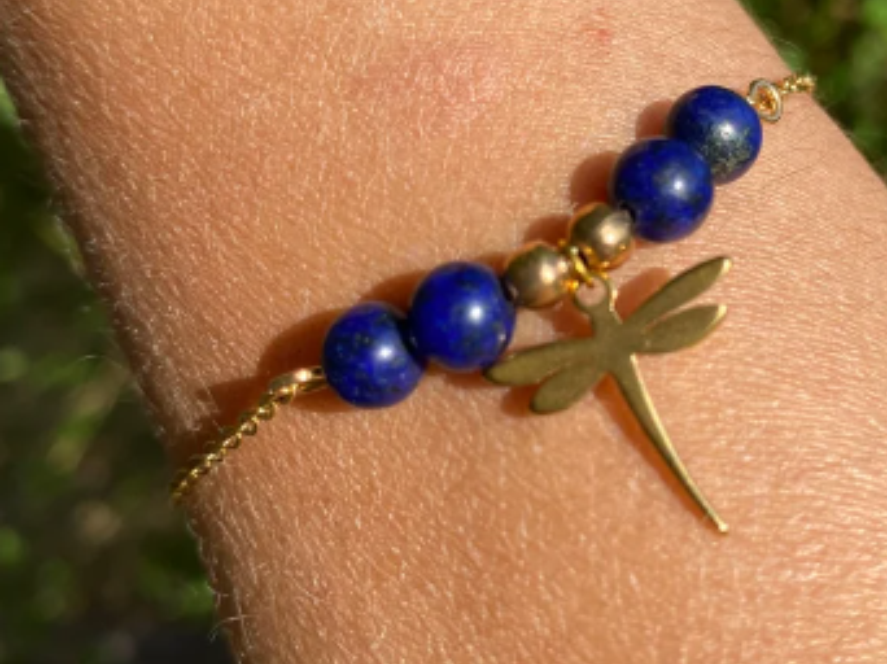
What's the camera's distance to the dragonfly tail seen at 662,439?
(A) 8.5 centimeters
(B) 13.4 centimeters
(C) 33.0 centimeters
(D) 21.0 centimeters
(B) 13.4 centimeters
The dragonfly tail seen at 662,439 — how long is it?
1.4 centimeters.
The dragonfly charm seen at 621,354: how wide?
1.6 centimeters.
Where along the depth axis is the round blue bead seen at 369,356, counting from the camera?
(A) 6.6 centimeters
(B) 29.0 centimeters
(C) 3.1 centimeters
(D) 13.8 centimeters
(D) 13.8 centimeters
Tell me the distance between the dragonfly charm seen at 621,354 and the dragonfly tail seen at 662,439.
0.8 centimeters.
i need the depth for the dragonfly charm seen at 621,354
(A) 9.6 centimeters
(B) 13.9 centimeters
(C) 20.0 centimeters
(B) 13.9 centimeters
